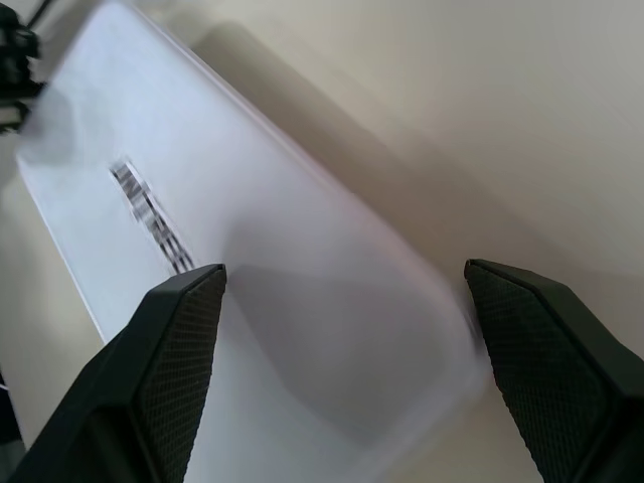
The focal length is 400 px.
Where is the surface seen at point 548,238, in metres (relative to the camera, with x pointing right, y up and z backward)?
(0.056, 0.001, -0.095)

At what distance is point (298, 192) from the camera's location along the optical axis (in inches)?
3.74

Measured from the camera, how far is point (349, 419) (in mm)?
82

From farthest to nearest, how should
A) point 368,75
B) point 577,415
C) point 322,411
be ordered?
point 368,75
point 322,411
point 577,415

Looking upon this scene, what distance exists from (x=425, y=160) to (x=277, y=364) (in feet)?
0.222

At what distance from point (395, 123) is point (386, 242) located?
0.049 metres

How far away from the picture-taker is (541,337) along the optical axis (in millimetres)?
68

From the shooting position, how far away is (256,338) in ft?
0.313

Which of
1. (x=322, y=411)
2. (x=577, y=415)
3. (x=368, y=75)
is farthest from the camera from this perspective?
(x=368, y=75)

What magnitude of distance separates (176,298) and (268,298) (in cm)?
2.7

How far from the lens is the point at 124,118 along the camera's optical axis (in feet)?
0.441

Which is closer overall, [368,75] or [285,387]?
[285,387]

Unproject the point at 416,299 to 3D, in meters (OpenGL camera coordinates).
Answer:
(0.020, -0.012, -0.080)

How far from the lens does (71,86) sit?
156mm

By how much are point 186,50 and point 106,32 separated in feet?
0.146

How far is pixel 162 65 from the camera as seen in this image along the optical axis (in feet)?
0.421

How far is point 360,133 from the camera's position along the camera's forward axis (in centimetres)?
12.4

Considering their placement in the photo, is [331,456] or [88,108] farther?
[88,108]

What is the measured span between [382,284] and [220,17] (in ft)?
0.487

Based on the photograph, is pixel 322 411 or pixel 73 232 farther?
pixel 73 232

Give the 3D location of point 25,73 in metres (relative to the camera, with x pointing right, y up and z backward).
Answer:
(-0.132, 0.076, -0.179)

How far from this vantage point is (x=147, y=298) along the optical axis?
0.235 feet
